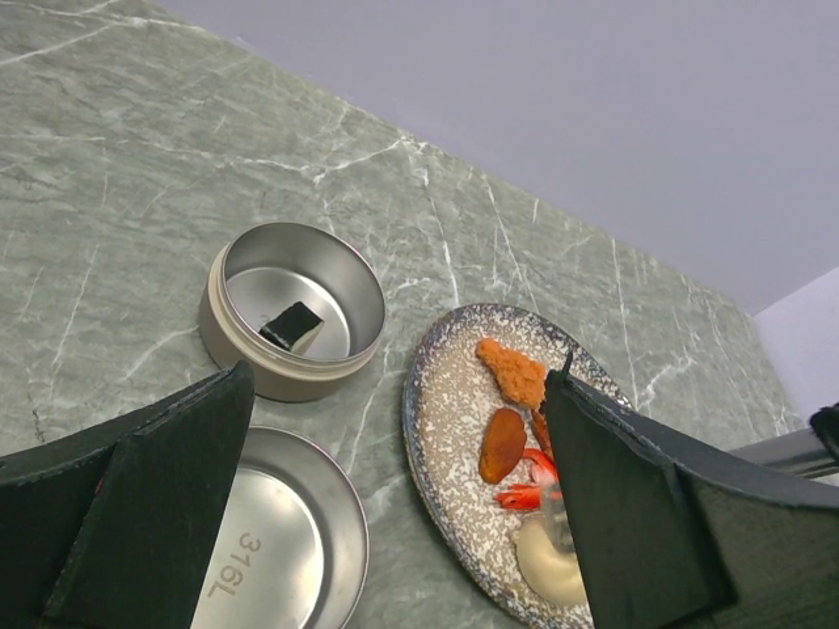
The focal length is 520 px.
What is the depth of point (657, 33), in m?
0.544
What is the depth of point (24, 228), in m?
0.305
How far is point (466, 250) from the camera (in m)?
0.537
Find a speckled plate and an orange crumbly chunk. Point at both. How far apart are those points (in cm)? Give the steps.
Speckled plate: pixel (450, 402), depth ≈ 39.7 cm
Orange crumbly chunk: pixel (519, 376), depth ≈ 41.4 cm
Gap in the image plane ≈ 6.0 cm
Depth gap = 41.4 − 39.7 = 1.7 cm
Straight-line distance = √(gap in the image plane² + depth gap²) = √(6.0² + 1.7²) = 6.2 cm
